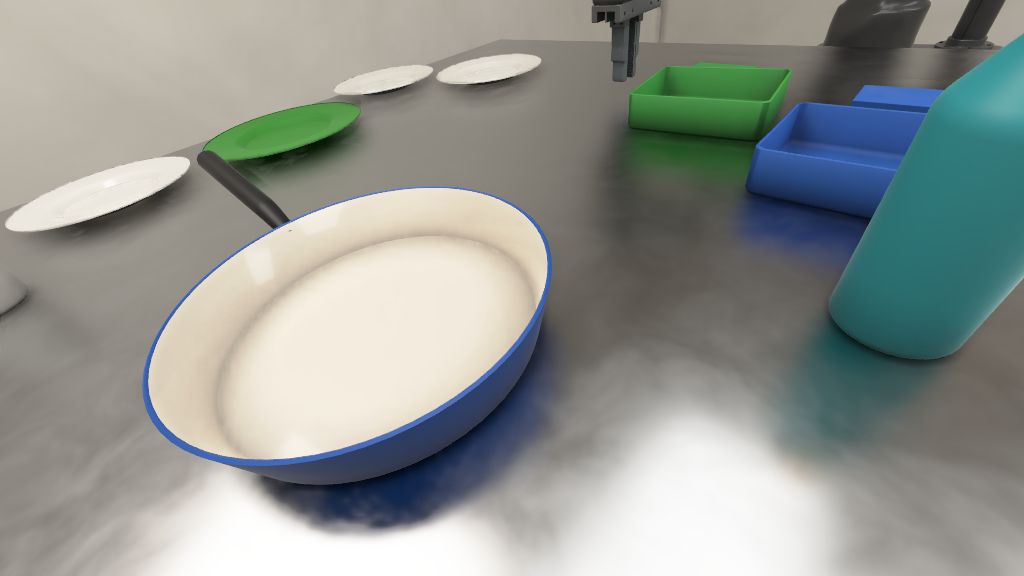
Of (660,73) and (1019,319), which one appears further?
(660,73)

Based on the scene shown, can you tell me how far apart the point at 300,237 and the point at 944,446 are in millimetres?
445

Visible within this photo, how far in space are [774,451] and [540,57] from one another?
0.949 m

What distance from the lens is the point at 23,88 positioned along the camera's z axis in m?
0.713

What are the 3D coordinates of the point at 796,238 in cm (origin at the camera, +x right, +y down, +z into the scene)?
(22.9, -4.0, 32.2)

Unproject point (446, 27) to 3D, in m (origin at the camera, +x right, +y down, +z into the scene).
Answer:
(-0.205, -0.815, 1.254)

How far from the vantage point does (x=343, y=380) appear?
26.5 centimetres

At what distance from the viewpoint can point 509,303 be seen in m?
0.301

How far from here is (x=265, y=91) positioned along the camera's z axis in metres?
0.974

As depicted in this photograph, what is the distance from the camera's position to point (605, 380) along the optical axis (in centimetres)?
24.5

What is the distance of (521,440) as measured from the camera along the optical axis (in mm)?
223

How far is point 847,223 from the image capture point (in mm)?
328

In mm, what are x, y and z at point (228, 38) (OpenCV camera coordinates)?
(-629, -553, 888)

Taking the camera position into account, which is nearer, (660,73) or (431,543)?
(431,543)

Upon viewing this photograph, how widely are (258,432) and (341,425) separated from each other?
0.172ft

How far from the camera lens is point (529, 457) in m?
0.215

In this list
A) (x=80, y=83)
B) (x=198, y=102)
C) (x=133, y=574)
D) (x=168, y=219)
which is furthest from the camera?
(x=198, y=102)

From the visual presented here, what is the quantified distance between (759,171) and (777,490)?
0.922ft

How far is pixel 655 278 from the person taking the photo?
30.8 cm

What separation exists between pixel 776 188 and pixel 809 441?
24.4cm

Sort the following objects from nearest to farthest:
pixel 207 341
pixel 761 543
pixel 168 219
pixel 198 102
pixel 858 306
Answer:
pixel 761 543
pixel 858 306
pixel 207 341
pixel 168 219
pixel 198 102

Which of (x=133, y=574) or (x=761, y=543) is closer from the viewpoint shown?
(x=761, y=543)

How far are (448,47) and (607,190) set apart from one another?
113.4cm
